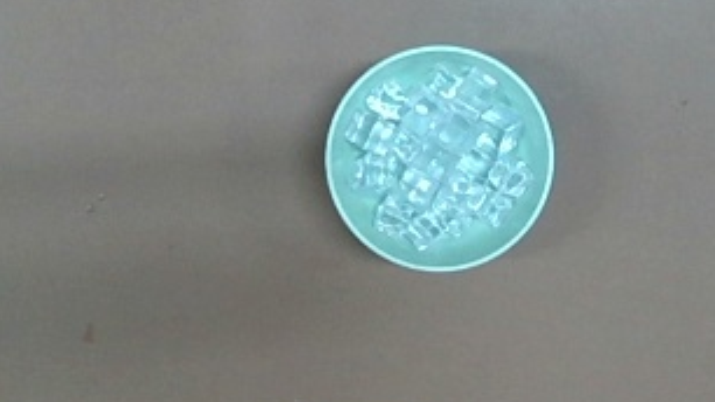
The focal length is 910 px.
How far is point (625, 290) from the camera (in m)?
0.596
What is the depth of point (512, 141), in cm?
55.6
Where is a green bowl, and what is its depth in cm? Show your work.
Pixel: (482, 239)
Edges: (360, 78), (520, 239)
Span in the image = sqrt((520 - 360)^2 + (239 - 78)^2) = 227 px
Physical span: about 13.5 cm
Distance = focal length * physical span / span in the image = 910 * 13.5 / 227 = 54.1 cm
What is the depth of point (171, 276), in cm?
59.5
